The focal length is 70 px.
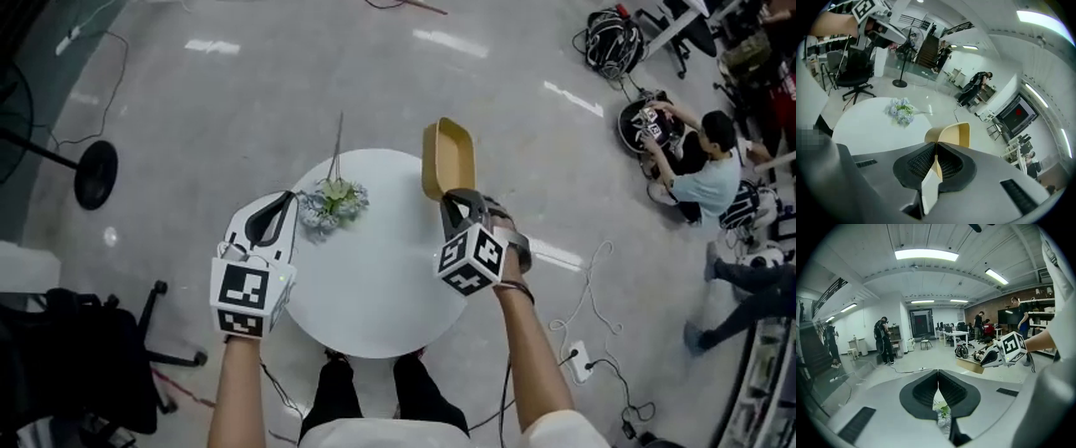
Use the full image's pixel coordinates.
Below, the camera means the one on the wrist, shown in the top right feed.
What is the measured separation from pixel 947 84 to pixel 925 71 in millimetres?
1145

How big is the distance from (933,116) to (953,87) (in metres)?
2.038

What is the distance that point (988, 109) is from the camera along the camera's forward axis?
8.354 feet

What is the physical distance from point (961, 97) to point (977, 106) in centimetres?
76.4

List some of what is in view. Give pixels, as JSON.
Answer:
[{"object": "thin wall", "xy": [937, 169]}]

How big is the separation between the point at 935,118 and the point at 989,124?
129.35 inches

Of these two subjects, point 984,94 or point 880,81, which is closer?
point 880,81

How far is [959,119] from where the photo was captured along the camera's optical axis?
1937 mm

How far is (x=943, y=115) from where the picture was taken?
5.574ft

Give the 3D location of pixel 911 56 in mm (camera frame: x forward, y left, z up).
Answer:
(2792, 1280, 2817)

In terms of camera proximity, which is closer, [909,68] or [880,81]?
[880,81]

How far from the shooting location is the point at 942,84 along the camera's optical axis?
8.295 ft

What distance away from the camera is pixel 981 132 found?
6.612 feet

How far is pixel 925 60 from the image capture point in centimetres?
344.9

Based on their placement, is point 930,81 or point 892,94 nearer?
point 892,94

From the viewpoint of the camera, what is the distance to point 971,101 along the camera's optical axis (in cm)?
263.1

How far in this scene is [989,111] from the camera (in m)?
2.434

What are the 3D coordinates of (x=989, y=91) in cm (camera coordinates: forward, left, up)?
(218.5, -213.4, 75.4)
